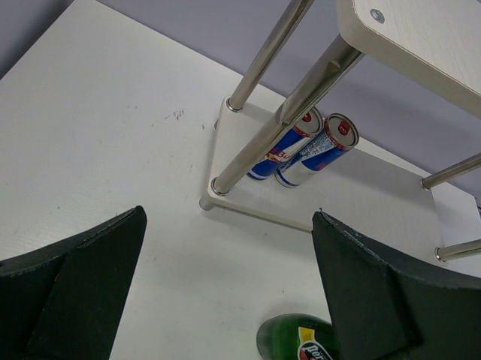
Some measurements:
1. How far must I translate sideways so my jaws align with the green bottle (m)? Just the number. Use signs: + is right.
+0.066
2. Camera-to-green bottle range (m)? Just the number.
0.351
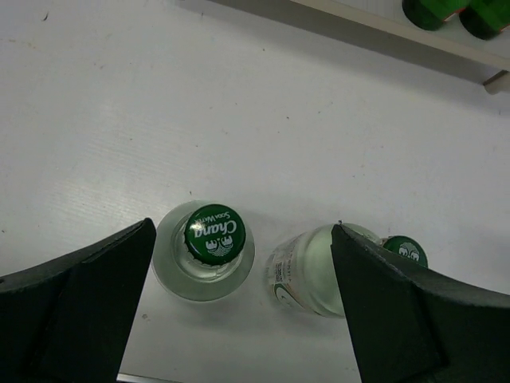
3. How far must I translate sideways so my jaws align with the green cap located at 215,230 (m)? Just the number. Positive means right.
-0.011
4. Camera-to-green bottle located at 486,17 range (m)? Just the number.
0.360
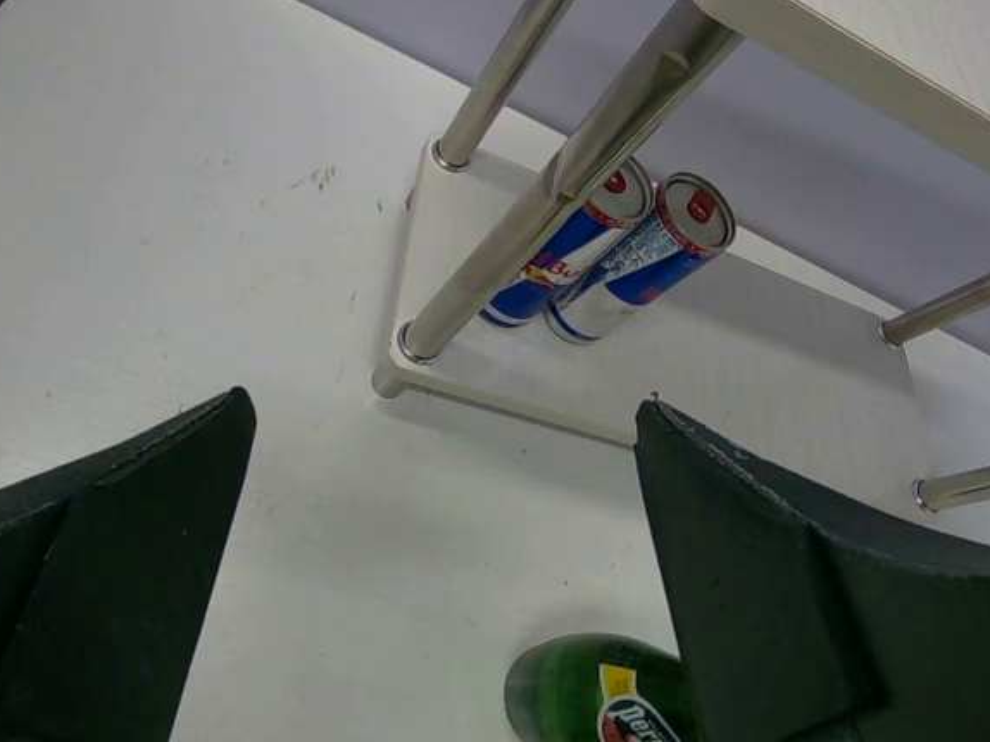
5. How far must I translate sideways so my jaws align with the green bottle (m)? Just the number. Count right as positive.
+0.070
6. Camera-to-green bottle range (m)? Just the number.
0.346
